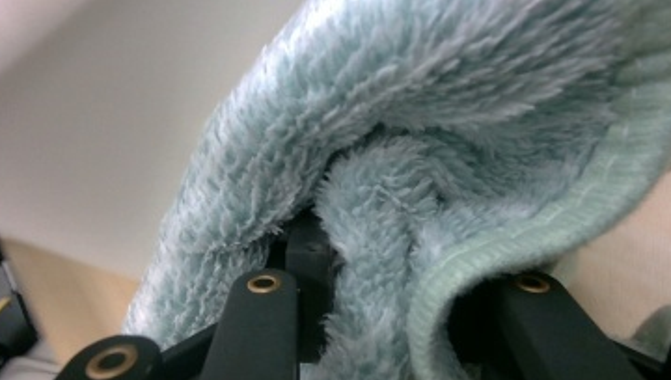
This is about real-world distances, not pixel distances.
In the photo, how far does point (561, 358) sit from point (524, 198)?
26 mm

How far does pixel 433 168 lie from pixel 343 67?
25mm

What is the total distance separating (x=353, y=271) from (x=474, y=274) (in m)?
0.021

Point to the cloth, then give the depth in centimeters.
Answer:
(463,155), 7.3 centimeters

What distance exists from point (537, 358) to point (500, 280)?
19 mm

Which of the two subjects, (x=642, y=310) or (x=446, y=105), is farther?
(x=642, y=310)

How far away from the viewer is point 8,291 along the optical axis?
1119mm

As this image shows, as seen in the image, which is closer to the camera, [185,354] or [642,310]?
[185,354]

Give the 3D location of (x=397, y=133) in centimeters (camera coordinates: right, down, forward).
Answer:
(1.1, -1.0, 7.4)

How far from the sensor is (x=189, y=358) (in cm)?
6.7

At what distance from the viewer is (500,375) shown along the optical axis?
0.229 feet

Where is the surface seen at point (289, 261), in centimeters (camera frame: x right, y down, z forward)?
(-0.9, 1.4, 7.6)

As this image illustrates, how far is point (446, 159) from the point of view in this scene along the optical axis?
0.240 feet

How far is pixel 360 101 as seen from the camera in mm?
67

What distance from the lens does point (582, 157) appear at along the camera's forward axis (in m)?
0.064

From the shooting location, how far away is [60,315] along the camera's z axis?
237 millimetres

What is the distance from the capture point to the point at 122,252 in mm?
243

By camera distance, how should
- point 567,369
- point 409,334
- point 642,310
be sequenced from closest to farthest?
point 567,369 < point 409,334 < point 642,310
